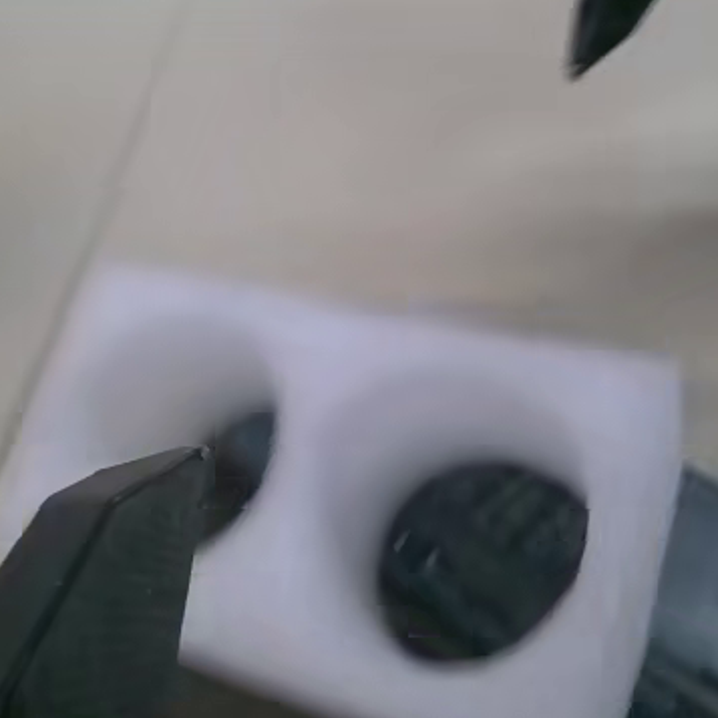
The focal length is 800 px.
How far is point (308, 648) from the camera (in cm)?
14.6
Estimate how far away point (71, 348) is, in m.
0.184
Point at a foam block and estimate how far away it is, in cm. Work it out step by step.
Pixel: (521, 403)
Edges: (277, 697), (410, 320)
Span in pixels = √((410 - 277)² + (697 - 320)²) = 400 px
True span ≈ 7.8 cm
Distance = focal length × true span / span in pixels = 800 × 7.8 / 400 = 15.6 cm
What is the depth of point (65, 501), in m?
0.075
